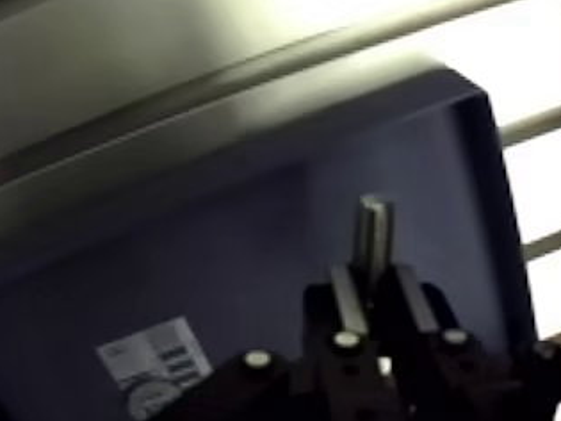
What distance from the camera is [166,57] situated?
0.206m

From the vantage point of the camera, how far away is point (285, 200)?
0.226 meters

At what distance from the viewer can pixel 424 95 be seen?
0.200 meters

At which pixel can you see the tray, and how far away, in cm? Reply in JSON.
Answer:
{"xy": [209, 241], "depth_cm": 22.8}

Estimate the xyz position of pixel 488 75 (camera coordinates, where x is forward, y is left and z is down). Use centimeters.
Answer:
(22.1, -7.1, -4.6)

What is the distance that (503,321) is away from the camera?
9.98 inches

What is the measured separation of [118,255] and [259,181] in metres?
0.054

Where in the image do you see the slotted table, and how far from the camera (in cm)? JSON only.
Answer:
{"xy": [123, 25], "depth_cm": 20.0}

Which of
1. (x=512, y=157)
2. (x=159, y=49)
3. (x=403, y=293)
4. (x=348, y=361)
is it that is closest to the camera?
(x=348, y=361)

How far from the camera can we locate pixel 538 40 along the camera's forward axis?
217 millimetres

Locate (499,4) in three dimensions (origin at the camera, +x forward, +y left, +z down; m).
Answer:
(0.213, -0.074, -0.069)

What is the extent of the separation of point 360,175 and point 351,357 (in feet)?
0.333

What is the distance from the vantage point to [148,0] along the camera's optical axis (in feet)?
0.649

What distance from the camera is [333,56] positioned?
21.6 cm

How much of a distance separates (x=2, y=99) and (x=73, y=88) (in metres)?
0.024

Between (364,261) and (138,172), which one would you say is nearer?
(364,261)

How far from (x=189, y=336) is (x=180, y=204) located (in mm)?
65

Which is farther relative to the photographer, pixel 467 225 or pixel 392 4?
pixel 467 225

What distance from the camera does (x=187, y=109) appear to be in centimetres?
21.8
